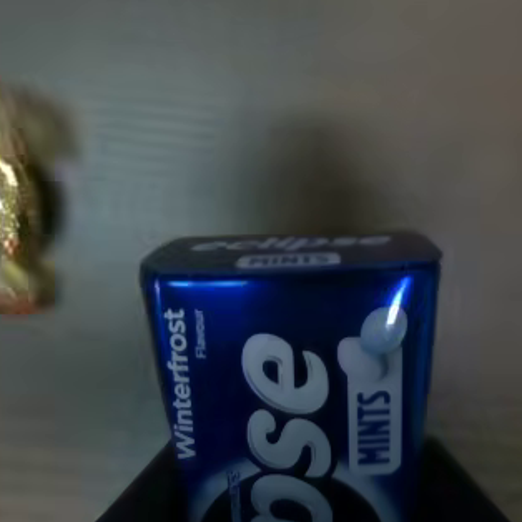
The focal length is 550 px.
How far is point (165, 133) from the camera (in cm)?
13.5
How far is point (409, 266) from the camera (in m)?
0.061
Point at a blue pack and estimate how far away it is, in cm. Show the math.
Pixel: (293, 316)
Opposite edges: (165, 399), (424, 399)
Apparent size = 424 - 165 = 259 px
Physical size: about 3.1 cm
Depth = focal length * physical size / apparent size = 550 * 3.1 / 259 = 6.6 cm
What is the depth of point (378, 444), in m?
0.065
